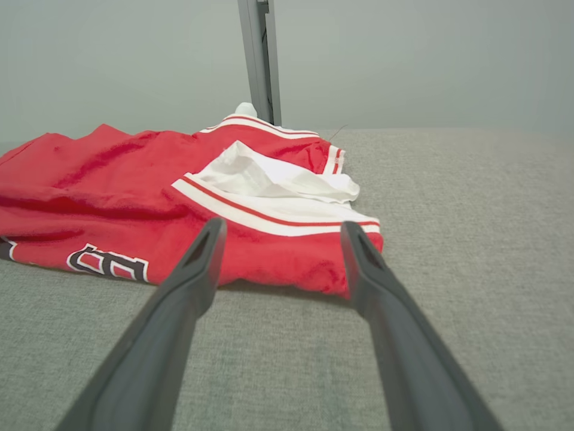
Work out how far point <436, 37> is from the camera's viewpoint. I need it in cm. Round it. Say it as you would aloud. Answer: fifty-three centimetres
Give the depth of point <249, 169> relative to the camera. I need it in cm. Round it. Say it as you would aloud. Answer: twenty-two centimetres
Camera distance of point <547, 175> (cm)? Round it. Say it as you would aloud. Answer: twenty-six centimetres
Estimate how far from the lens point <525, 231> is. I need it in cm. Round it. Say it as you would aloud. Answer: twenty centimetres
